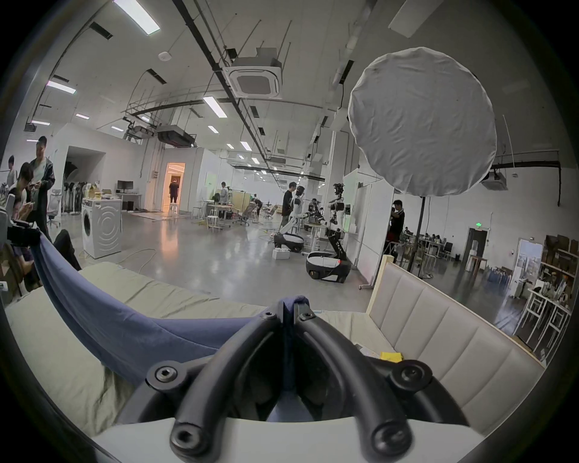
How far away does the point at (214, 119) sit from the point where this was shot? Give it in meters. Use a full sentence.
From where the picture was taken, the point at (214, 119) is about 5.603 meters away.
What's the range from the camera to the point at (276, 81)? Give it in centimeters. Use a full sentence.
The z-distance from the camera to the point at (276, 81) is 227.8 centimeters.
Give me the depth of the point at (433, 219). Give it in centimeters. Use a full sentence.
The point at (433, 219) is at a depth of 569.9 centimeters.
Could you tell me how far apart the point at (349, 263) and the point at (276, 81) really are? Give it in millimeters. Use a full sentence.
The point at (276, 81) lies at a distance from the point at (349, 263) of about 3423 millimeters.
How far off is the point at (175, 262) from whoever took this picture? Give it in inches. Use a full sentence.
Seen from the camera, the point at (175, 262) lies at a depth of 90.0 inches.
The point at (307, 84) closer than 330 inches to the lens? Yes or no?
yes
